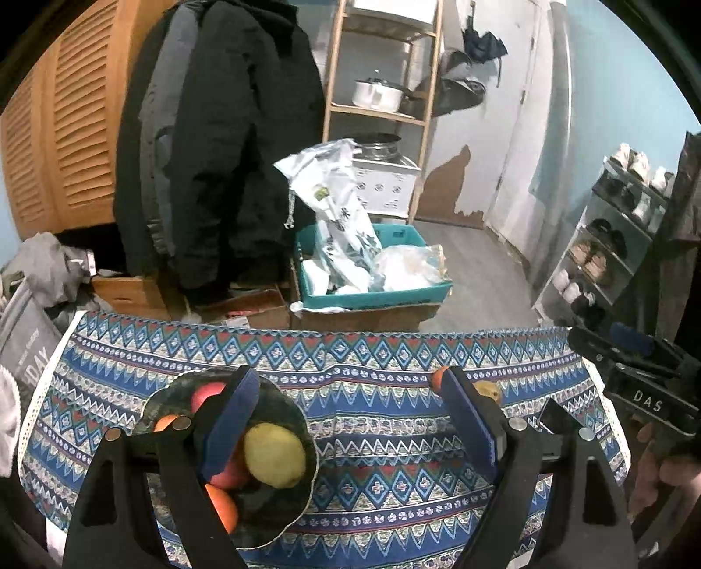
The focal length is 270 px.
<question>The spot at pixel (288, 310): more than 100 centimetres from the lens or not?</question>
<answer>nope</answer>
<question>For the spot at pixel (281, 493) and the spot at pixel (479, 144), which is farther from the camera?</question>
<answer>The spot at pixel (479, 144) is more distant.</answer>
<question>Camera-to-spot at pixel (239, 343) range in centimeters?</question>
<answer>39.5 centimetres from the camera.</answer>
